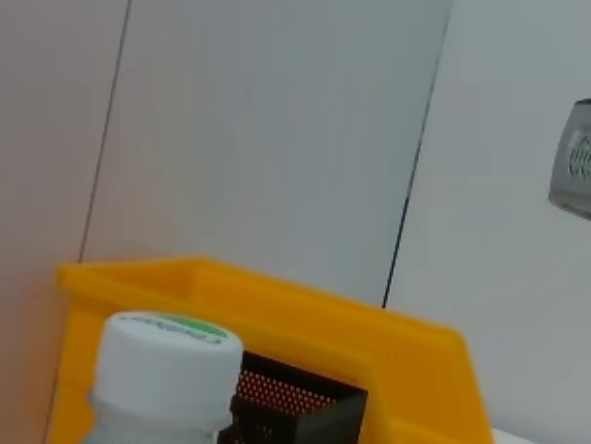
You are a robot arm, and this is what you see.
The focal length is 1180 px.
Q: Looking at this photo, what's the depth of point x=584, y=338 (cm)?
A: Around 96.9 cm.
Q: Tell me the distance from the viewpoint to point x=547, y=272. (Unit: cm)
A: Around 98.6 cm.
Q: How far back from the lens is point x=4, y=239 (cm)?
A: Around 62.8 cm.
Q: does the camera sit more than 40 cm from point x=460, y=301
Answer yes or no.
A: Yes.
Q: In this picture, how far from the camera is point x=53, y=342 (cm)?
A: Around 68.2 cm.
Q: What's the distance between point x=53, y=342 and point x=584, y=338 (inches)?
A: Around 18.7 in.
